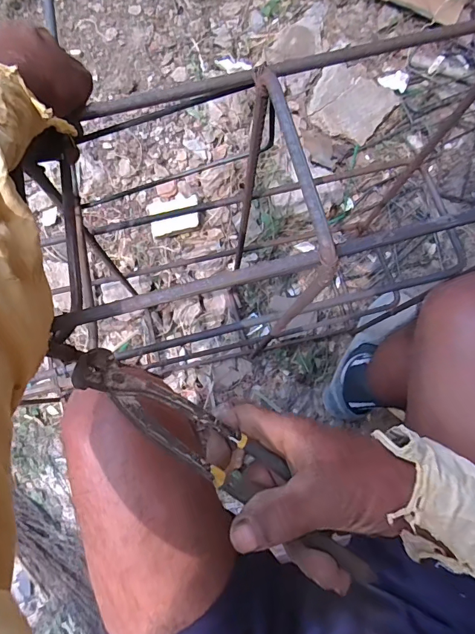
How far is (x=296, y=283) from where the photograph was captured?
844mm

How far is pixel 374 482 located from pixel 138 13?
3.464ft

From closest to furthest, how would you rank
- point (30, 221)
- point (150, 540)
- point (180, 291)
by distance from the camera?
point (30, 221) → point (180, 291) → point (150, 540)

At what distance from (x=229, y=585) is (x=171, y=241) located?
0.620 meters

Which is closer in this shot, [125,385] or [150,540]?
[125,385]

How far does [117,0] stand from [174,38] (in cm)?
17.0

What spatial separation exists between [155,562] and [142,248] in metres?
0.613

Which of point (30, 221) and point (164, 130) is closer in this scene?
point (30, 221)

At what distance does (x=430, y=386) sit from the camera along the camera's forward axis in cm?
37.1

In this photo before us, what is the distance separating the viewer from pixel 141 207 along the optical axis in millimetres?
843

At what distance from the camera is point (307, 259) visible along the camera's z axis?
0.243m

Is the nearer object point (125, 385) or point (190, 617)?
point (125, 385)

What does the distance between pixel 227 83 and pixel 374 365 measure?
1.238ft

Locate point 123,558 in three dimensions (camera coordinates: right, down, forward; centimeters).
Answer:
(-8.4, 17.4, 31.8)

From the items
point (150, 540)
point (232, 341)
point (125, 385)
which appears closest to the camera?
point (125, 385)

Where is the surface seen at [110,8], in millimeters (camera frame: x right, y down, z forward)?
(-295, -719, 879)

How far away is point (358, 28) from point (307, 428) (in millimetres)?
980

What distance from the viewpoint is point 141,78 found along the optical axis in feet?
2.801

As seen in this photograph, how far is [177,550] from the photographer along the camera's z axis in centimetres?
32.4

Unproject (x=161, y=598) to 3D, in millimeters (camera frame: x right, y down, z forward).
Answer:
(-56, 201, 317)

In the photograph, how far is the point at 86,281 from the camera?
1.164 feet

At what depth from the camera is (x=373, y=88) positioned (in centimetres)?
84.6

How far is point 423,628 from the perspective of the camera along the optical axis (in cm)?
36.9
